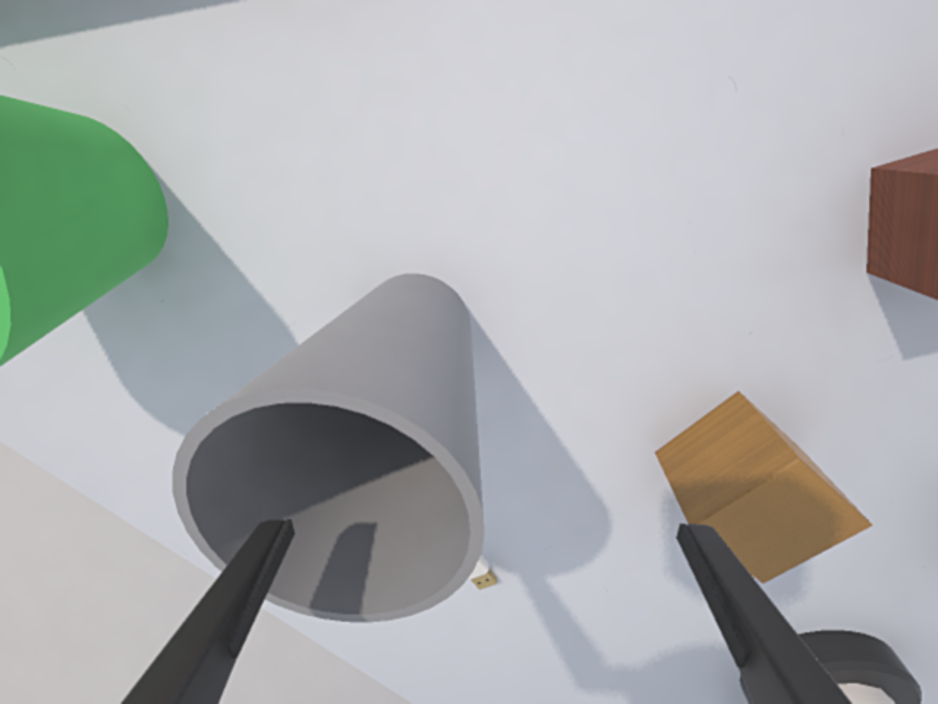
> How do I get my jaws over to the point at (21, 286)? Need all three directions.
Approximately 11.9 cm to the left, 4.5 cm up and 3.4 cm forward.
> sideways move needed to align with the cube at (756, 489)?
About 10.0 cm to the right, I think.
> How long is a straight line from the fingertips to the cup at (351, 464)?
Distance is 6.3 cm.
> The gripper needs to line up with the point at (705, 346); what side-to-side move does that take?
Roughly 9.4 cm to the right for the point at (705, 346).
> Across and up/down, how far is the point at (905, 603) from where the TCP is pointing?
Needs 23.5 cm to the right and 15.3 cm down to point at the point at (905, 603).
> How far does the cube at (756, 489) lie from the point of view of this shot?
Maybe 16.2 cm.
